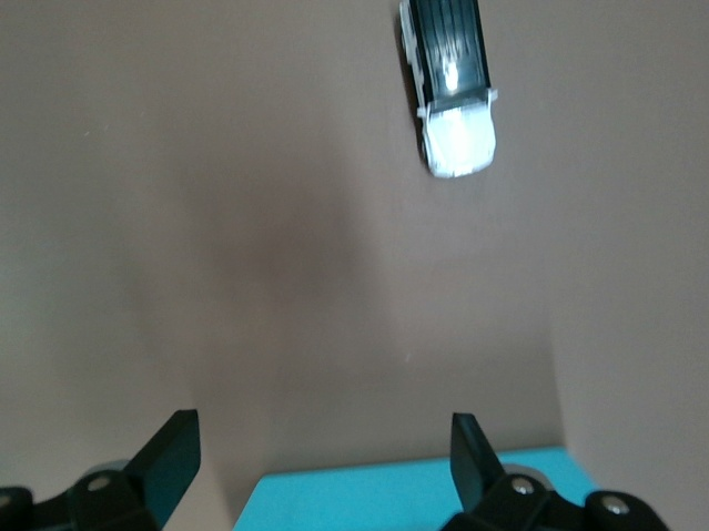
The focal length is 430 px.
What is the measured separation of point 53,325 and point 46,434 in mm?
119

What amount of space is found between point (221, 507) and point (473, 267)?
346mm

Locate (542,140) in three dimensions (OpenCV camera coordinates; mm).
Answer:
(149, -100, 339)

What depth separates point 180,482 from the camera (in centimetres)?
13.4

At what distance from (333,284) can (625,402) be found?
28.7 centimetres

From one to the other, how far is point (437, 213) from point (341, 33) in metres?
0.16

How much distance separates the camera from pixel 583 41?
1.055ft

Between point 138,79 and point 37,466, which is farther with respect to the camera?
point 37,466

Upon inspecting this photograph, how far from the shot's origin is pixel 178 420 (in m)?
0.14

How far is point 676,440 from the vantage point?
391mm

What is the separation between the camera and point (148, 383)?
40.6 cm

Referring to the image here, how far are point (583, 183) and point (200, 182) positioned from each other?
0.31 m

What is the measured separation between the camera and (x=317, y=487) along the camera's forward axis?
0.39 metres

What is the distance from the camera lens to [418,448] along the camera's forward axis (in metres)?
0.41

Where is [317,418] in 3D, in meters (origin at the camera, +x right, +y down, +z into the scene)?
(-0.035, 0.145, 0.404)

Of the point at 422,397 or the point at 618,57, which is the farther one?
the point at 422,397

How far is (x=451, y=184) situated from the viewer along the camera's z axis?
0.35m

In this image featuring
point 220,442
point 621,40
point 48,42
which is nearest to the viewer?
point 621,40

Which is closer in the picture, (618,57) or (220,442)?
(618,57)

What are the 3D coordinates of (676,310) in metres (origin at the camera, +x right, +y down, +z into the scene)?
(0.277, 0.039, 0.364)

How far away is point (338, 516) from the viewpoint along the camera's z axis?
350 mm

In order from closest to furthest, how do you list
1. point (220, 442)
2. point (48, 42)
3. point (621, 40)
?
point (621, 40) → point (48, 42) → point (220, 442)

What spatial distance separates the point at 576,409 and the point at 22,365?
52.3cm
